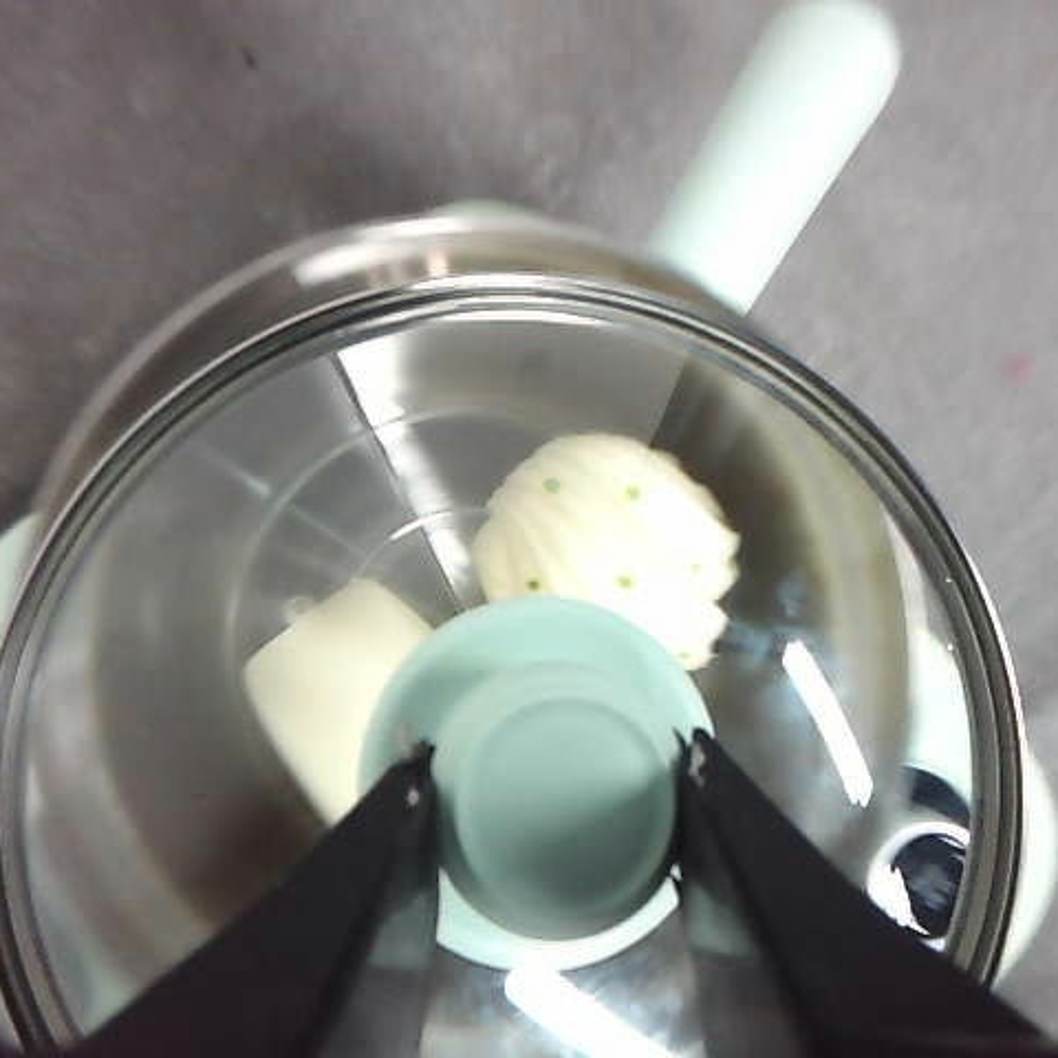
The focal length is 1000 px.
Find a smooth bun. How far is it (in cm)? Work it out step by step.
Position in the image: (327, 691)
Edges: (277, 755), (418, 615)
Size in the image = sqrt((418 - 277)**2 + (755 - 615)**2) = 199 px
Real size ~ 3.7 cm
Depth = focal length * real size / size in the image = 1000 * 3.7 / 199 = 18.6 cm
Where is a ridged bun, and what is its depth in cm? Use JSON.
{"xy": [607, 541], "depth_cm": 17.7}
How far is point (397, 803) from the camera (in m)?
0.10
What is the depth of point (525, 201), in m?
0.33
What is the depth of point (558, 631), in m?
0.12
